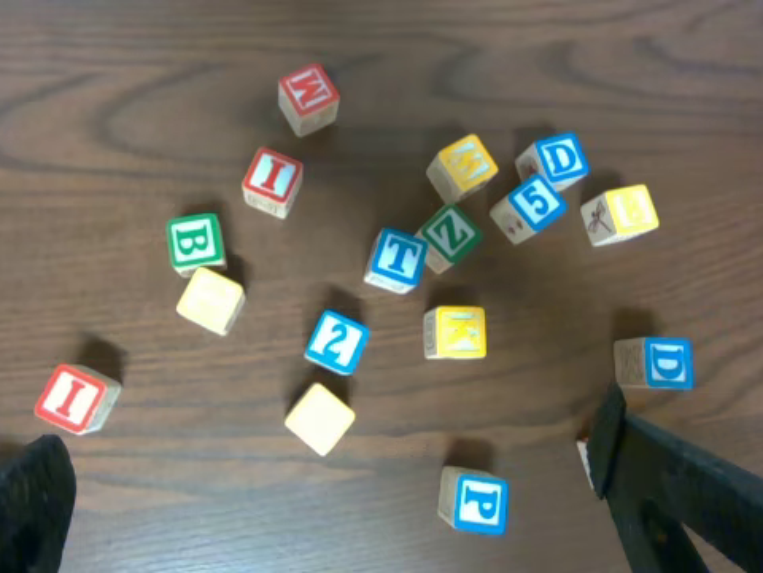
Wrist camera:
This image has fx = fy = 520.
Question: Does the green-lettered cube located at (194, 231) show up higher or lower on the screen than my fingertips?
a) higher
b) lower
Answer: a) higher

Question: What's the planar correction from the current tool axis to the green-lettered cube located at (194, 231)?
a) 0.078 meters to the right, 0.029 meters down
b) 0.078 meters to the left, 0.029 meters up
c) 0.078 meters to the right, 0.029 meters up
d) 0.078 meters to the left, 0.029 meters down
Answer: d) 0.078 meters to the left, 0.029 meters down

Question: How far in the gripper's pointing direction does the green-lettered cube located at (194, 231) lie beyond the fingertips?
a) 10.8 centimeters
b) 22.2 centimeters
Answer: b) 22.2 centimeters

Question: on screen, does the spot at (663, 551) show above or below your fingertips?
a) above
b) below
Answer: b) below

